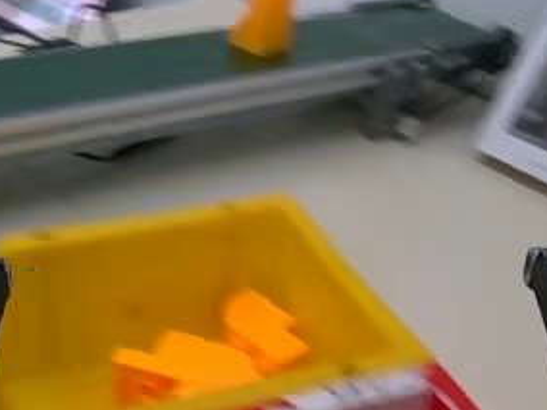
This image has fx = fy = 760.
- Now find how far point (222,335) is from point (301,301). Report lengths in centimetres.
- 5.7 cm
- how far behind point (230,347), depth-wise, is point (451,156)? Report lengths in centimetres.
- 26.6 cm
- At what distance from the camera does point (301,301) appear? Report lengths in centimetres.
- 35.3 cm
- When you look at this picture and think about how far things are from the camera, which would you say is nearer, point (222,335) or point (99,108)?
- point (222,335)
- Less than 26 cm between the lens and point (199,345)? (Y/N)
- N
